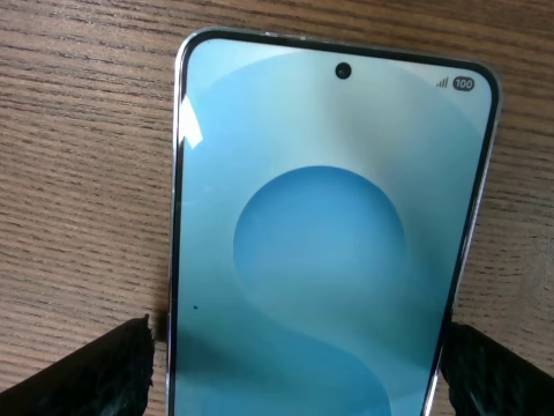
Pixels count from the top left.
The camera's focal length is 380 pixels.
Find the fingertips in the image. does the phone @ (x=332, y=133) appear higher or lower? higher
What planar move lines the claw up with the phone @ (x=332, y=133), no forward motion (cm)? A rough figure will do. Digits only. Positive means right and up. [1, 5]
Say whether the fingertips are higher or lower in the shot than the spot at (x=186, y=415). higher
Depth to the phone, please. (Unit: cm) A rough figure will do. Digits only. 8
